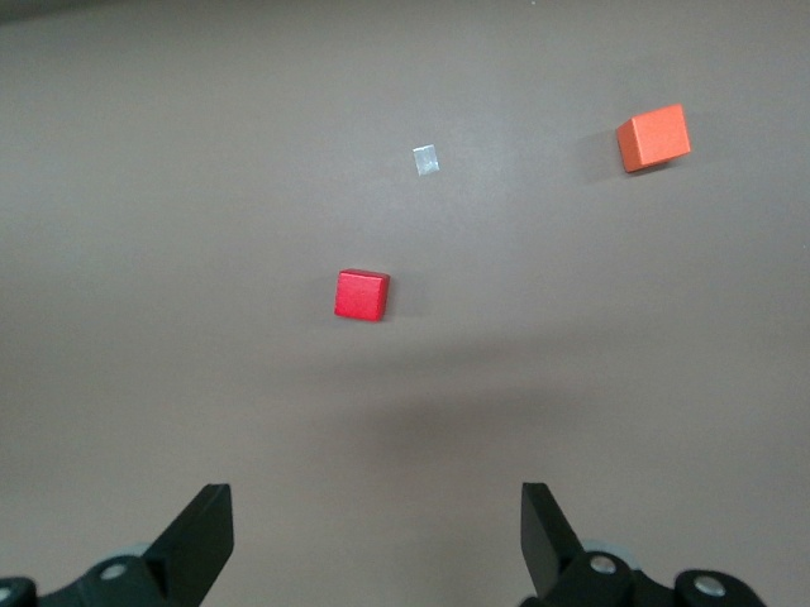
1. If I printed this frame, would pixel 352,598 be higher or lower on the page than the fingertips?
Lower
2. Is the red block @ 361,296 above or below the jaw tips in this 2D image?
Above
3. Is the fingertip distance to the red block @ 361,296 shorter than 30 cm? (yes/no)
No
